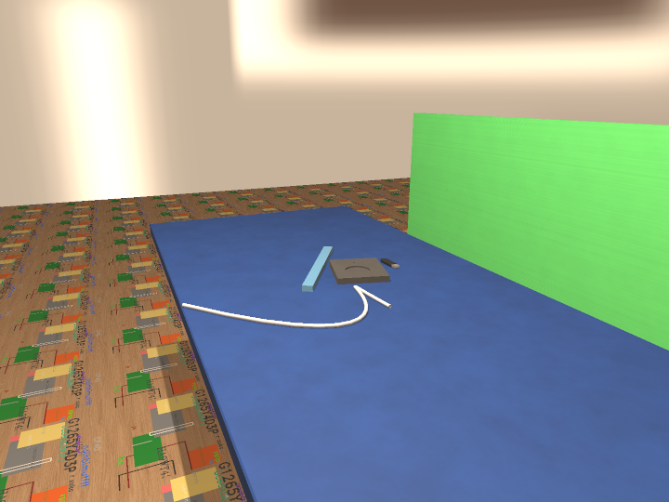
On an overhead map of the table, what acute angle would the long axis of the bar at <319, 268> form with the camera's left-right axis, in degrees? 82°
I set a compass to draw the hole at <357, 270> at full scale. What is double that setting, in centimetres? 5.0 cm
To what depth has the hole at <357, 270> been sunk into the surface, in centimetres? 0.3 cm
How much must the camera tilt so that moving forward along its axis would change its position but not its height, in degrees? 17°
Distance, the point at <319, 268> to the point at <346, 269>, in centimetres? 5.4 cm
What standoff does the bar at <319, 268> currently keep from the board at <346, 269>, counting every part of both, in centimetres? 0.7 cm
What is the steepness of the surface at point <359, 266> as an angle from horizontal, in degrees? 4°
